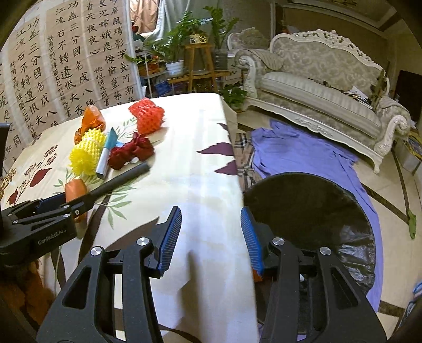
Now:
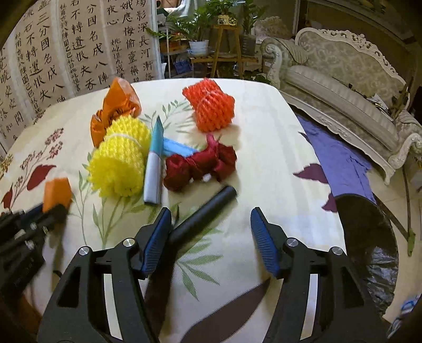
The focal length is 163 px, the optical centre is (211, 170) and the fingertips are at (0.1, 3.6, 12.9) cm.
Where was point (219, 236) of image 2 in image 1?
[133, 191]
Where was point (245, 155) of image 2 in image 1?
[166, 144]
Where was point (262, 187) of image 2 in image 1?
[170, 161]
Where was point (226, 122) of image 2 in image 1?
[156, 125]
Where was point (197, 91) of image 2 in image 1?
[136, 108]
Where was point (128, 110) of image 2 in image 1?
[96, 126]
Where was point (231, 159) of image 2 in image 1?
[146, 144]
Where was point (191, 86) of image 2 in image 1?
[133, 105]
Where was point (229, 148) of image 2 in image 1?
[145, 138]
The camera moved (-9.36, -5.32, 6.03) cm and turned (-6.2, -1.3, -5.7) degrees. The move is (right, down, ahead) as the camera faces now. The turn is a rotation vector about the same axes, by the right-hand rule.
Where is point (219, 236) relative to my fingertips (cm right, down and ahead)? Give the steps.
In image 1: (133, 191)
Lens distortion: too large to triangulate
Depth by eye ≈ 11.5 cm
Right of the camera ≈ 0.6 cm
Down from the camera ≈ 4.9 cm
From the fingertips = (right, down, depth) - fingertips = (0.6, 4.9, 11.5) - (0.1, 3.6, 12.9) = (0.5, 1.3, -1.4) cm
If I closed now, would that point be between the fingertips? yes
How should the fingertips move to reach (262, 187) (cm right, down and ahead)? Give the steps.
In image 1: (170, 161)
Lens distortion: small
Corrected for the turn = (170, 161) rotated by (6.2, 1.3, 5.7) degrees = (175, 139)
Shift in x = 175 - 262 = -87 px
Pixels from centre = 175 - 211 = -36 px
Depth = (focal length * move right - pixels from centre * move ahead) / shift = (163 * (-9.36) - (-36) * 6.03) / (-87) = (-1525.68 - (-217.08)) / (-87) = -1308.6 / (-87) = 15.0 cm
Right of the camera ≈ 4.9 cm
Down from the camera ≈ 1.6 cm
From the fingertips = (right, down, depth) - fingertips = (4.9, 1.6, 15.0) - (0.1, 3.6, 12.9) = (4.8, -2.0, 2.1) cm
If I closed now, would that point be between the fingertips? no
